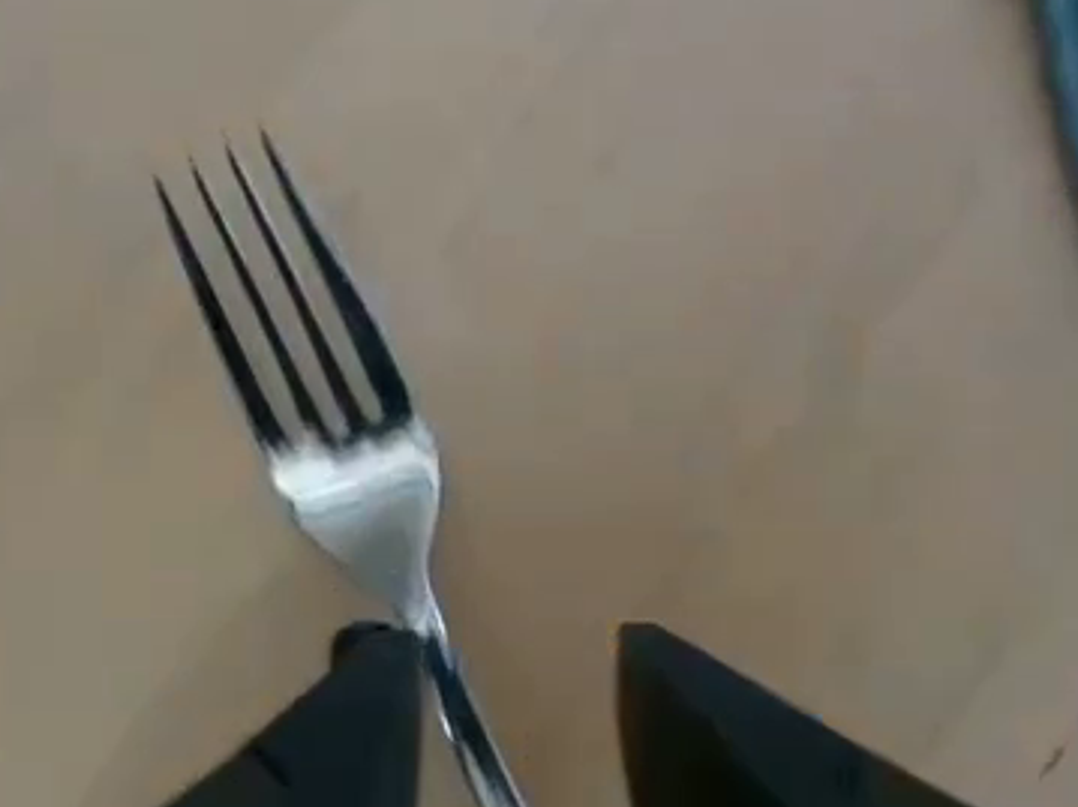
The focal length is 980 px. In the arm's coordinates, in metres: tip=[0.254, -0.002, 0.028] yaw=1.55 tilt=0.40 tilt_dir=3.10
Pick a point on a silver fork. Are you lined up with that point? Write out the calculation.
Silver fork: pixel (367, 493)
Going straight down, the gripper lands at: (462, 632)
Error right in the picture ≈ -0.015 m
Error up in the picture ≈ 0.022 m
Picture right, in the arm's axes = (cos(yaw), sin(yaw)) = (cos(1.55), sin(1.55)) = (0.021, 1.000)
Picture up, in the arm's axes = (-sin(yaw), cos(yaw)) = (-1.000, 0.021)
Move = error right * picture right + error up * picture up = -0.015 * (0.021, 1.000) + 0.022 * (-1.000, 0.021) = (-0.022, -0.015) m
Target = tip + move = (0.254, -0.002) + (-0.022, -0.015) = (0.232, -0.017) m
Distance to move = sqrt((-0.022)^2 + (-0.015)^2) = 0.027 m
Lined up (within 0.02 m)? 0.027 >= 0.02, so no
